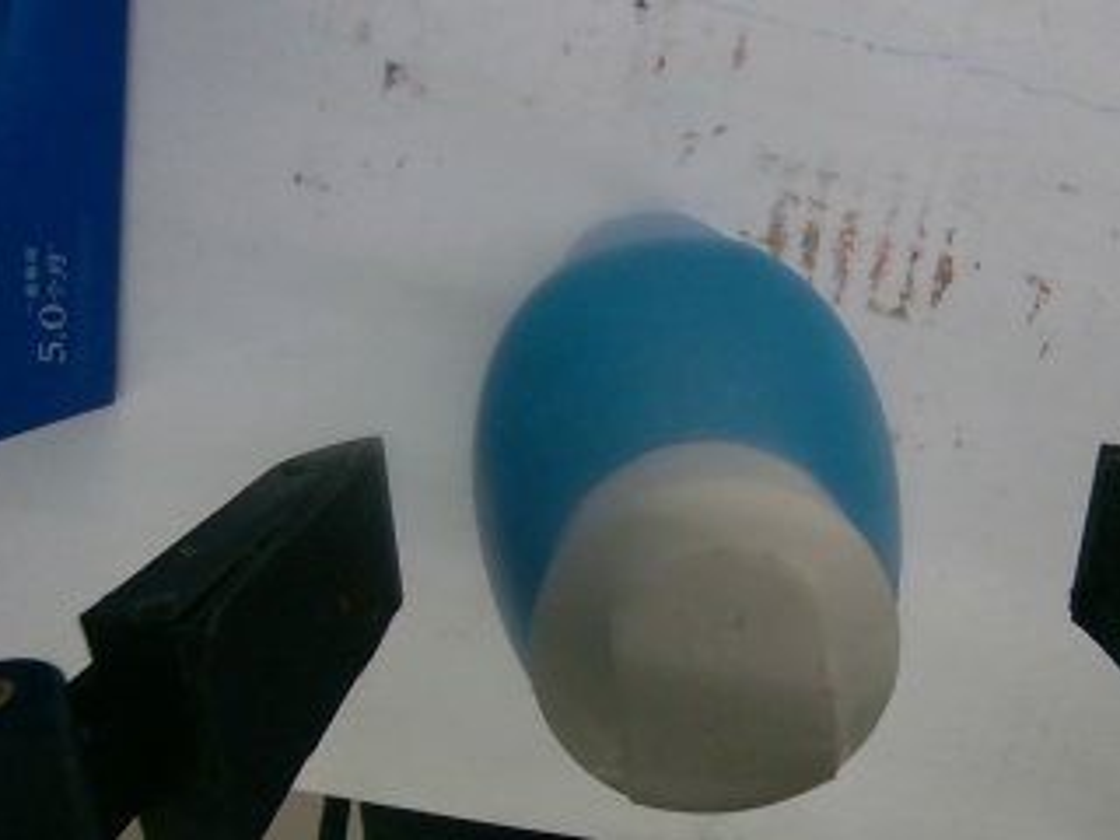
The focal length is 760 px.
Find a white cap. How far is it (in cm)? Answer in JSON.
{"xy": [715, 638], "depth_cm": 5.6}
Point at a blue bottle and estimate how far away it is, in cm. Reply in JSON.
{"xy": [691, 491], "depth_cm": 6.3}
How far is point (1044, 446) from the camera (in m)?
0.263
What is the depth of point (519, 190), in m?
0.234
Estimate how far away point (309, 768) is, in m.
0.283
